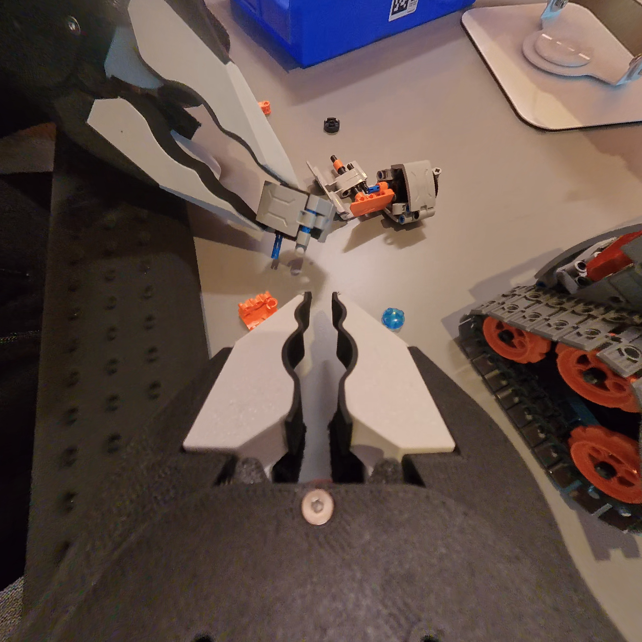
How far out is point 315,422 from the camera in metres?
0.169

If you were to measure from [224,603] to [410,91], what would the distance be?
0.396 m

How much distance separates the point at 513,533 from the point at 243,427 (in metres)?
0.059

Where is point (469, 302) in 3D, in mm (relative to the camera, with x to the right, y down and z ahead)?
(110, -14, 200)

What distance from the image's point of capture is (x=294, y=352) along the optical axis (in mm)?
103

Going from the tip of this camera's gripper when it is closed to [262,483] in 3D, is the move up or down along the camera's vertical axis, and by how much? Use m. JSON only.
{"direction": "down", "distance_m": 0.049}

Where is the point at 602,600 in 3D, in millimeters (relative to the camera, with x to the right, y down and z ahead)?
(145, 144, 139)

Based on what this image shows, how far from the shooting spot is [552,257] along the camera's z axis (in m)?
0.215

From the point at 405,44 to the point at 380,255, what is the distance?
29.9 cm

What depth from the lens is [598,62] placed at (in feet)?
0.977

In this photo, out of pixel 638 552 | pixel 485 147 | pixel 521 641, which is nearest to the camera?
pixel 521 641

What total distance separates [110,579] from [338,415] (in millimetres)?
133

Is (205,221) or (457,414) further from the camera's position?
(205,221)

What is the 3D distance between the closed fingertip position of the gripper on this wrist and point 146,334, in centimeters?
11.2

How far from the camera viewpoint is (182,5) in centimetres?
11.5

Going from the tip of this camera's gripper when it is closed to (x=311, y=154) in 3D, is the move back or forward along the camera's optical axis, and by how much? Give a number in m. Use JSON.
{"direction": "forward", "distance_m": 0.102}

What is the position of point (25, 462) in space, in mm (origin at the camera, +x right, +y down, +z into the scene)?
(-174, 83, 159)

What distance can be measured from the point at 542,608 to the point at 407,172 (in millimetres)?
214

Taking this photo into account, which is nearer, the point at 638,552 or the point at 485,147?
the point at 638,552

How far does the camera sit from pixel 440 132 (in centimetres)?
26.6

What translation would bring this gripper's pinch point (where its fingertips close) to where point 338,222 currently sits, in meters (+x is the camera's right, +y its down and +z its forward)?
(0.014, -0.068, 0.073)

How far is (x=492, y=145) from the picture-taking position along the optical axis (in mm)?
260

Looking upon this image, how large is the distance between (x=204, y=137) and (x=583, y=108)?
38.3cm

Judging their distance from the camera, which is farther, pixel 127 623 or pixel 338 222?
pixel 338 222

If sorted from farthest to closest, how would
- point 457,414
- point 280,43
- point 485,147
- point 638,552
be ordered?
point 280,43, point 485,147, point 638,552, point 457,414

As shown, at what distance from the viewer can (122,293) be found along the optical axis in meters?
0.177

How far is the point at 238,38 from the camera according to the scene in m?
0.321
